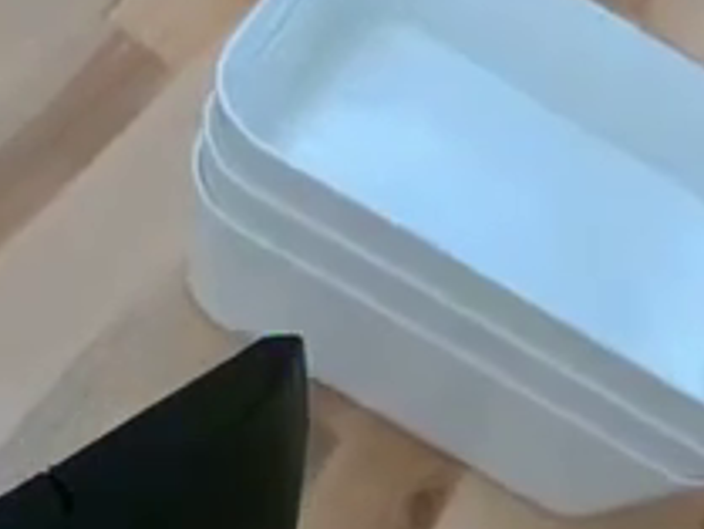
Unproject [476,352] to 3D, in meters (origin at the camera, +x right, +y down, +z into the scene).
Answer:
(0.036, 0.025, 0.312)

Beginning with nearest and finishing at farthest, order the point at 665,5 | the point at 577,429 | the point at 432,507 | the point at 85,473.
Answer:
the point at 85,473, the point at 577,429, the point at 432,507, the point at 665,5

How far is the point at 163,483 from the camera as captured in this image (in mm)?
75

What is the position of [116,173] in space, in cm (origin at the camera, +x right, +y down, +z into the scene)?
(-8.5, -3.4, 40.9)

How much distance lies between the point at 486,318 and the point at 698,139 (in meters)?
0.153

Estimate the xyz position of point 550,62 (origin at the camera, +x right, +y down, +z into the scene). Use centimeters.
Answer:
(7.6, -7.7, 40.6)

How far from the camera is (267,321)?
1.193 feet

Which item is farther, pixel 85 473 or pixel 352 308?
pixel 352 308

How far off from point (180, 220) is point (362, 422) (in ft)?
0.326

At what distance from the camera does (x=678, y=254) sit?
423 mm

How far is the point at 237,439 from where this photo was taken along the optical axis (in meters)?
0.085

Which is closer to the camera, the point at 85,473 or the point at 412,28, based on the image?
the point at 85,473

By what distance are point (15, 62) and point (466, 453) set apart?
220 millimetres

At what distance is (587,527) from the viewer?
0.399 m

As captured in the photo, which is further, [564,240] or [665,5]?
[665,5]

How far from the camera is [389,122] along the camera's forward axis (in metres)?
0.436

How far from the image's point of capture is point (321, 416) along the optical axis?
387mm

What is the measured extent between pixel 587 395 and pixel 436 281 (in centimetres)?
5.4

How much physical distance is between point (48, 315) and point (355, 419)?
0.110 meters

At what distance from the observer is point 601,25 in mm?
375

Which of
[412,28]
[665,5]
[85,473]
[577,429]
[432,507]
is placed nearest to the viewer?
[85,473]

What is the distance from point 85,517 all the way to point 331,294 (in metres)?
0.251

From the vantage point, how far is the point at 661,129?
0.404 m
